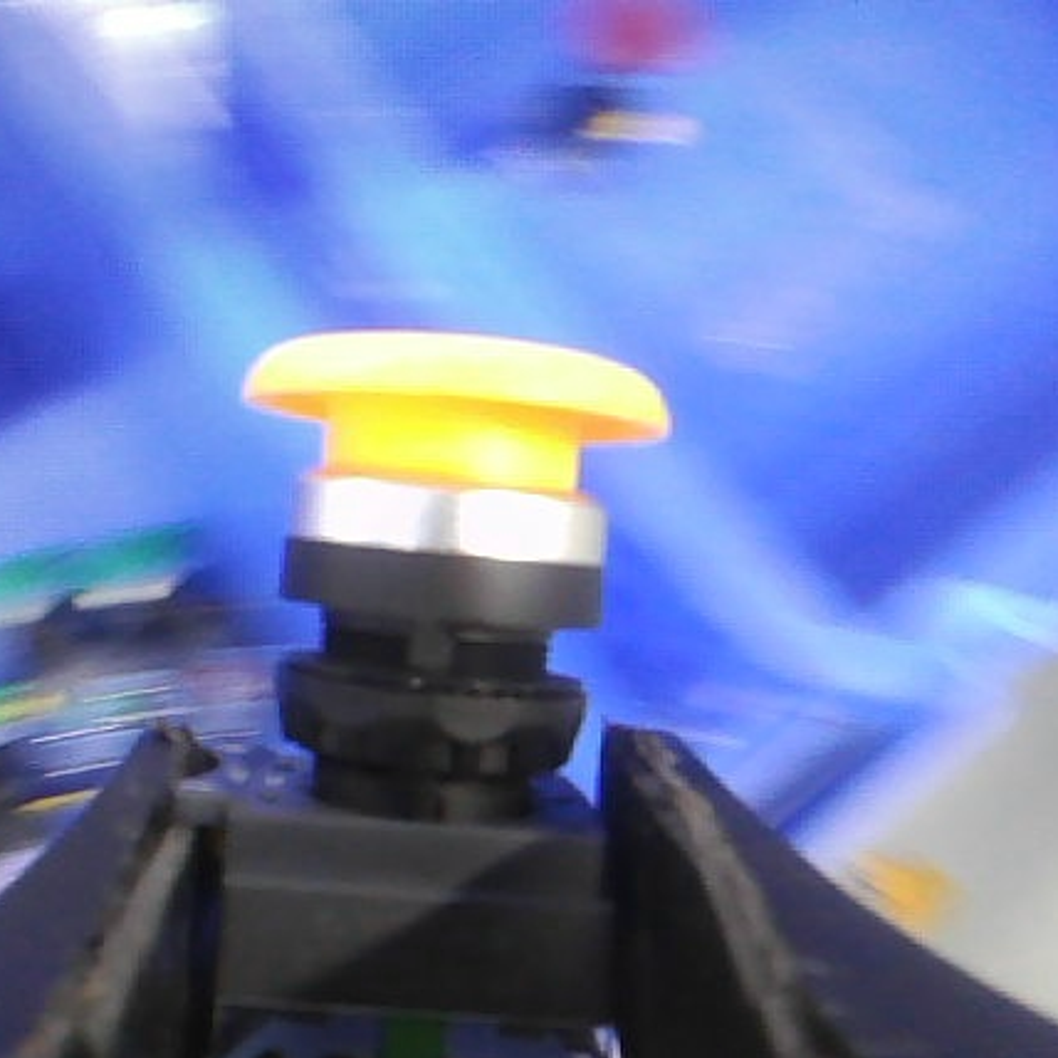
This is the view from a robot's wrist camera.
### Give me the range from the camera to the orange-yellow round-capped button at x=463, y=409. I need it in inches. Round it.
4 in

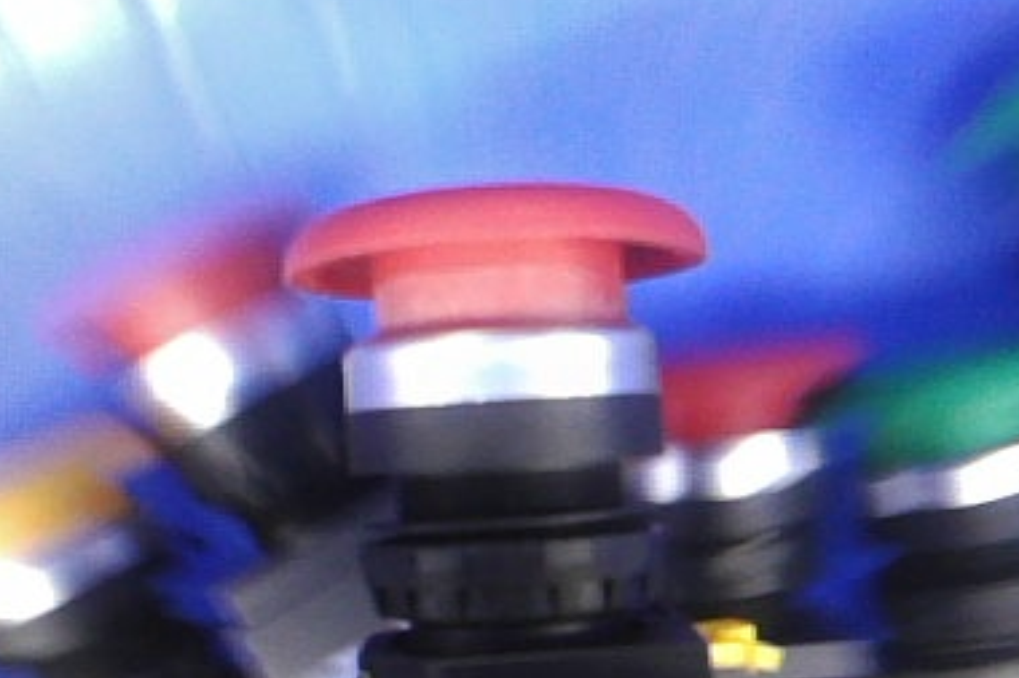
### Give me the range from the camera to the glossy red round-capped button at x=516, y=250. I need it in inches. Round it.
4 in

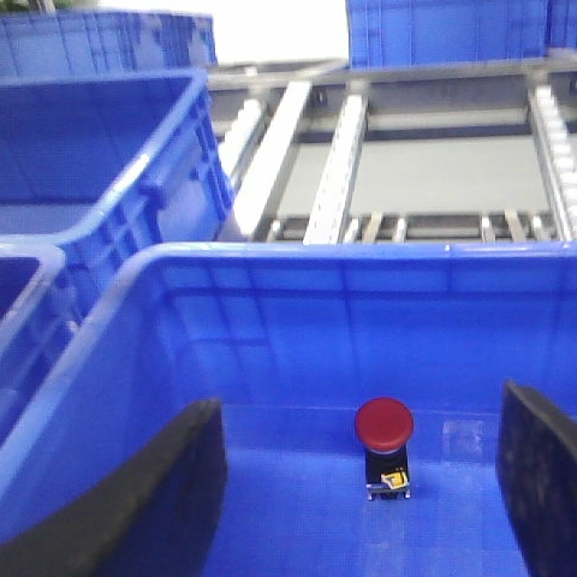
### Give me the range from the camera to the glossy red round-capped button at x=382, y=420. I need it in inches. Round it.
15 in

